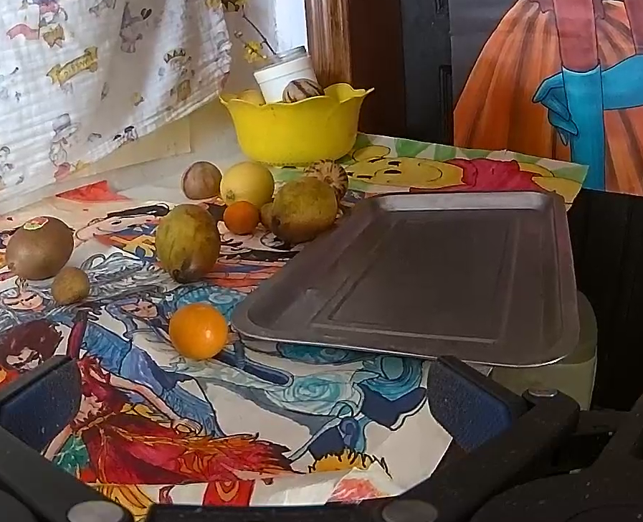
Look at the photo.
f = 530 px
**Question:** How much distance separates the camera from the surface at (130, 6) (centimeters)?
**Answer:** It's 59.9 centimeters away.

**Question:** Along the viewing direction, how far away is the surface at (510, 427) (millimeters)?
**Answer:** 81 millimeters or so.

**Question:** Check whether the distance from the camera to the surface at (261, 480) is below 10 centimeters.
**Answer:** no

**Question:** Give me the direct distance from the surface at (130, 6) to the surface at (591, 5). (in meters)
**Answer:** It's about 0.753 meters.

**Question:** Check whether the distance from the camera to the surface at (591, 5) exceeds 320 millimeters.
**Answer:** yes

